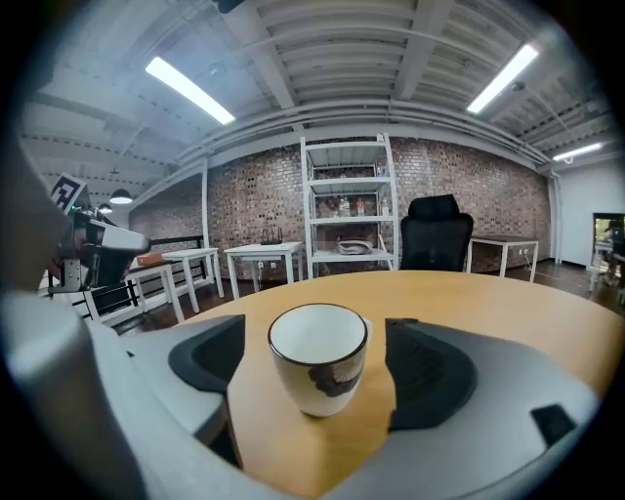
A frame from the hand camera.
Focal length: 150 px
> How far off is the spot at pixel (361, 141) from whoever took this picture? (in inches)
~73.6 inches
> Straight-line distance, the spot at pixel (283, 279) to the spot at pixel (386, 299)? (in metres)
~2.093 metres
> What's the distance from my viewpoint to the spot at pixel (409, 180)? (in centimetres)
~180.2 centimetres
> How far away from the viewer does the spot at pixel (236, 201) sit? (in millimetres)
~2344 millimetres
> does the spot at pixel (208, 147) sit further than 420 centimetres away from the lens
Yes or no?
no
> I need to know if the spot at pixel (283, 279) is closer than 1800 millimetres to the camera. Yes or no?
no
